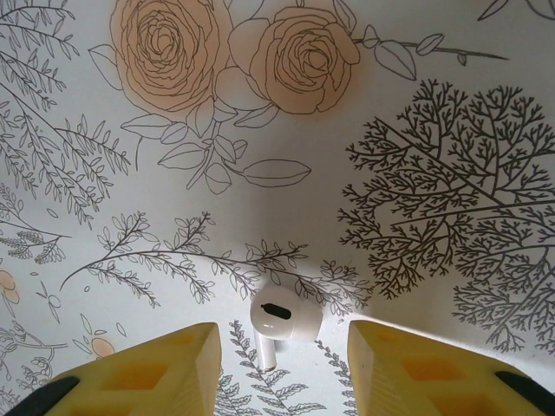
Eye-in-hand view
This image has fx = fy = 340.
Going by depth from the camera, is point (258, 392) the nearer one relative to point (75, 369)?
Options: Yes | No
No
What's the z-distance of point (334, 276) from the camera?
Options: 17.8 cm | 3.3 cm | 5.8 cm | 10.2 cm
10.2 cm
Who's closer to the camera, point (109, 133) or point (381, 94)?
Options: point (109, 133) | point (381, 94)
point (381, 94)
